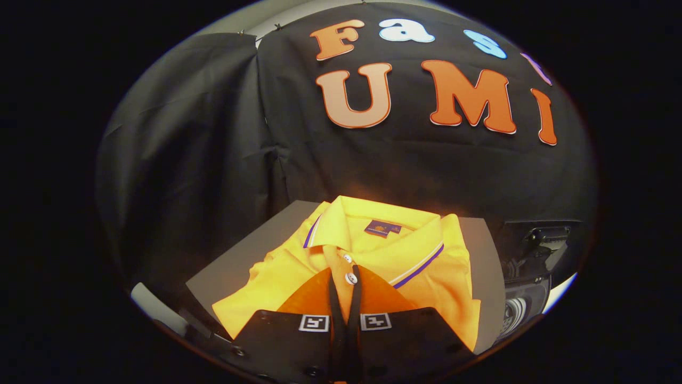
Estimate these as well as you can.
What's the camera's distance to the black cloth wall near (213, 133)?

18.4 in.

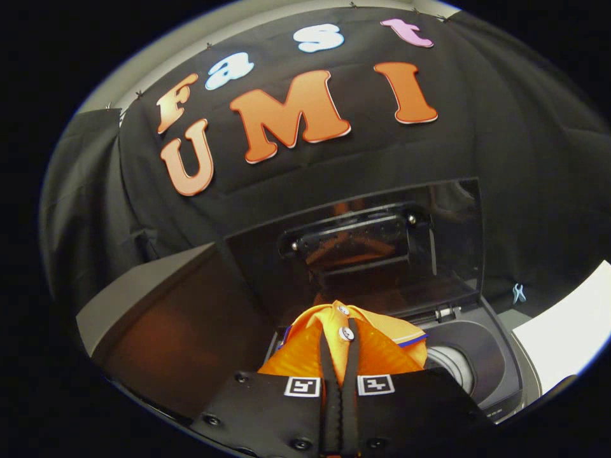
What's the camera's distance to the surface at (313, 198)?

27.4 in.

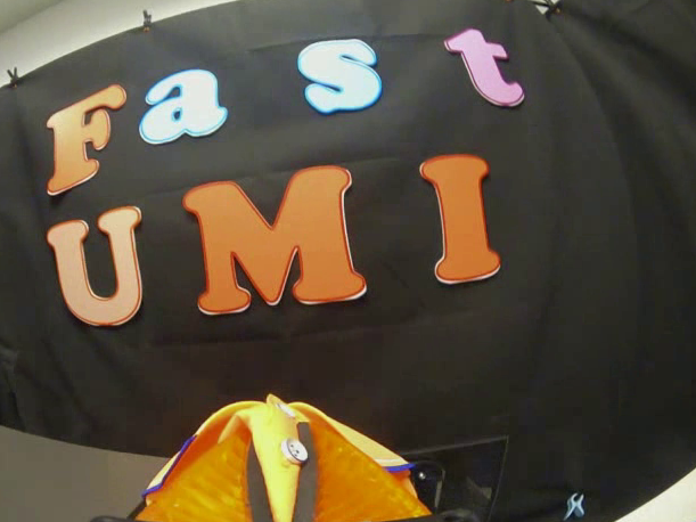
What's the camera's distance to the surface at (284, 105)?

31.3 in.

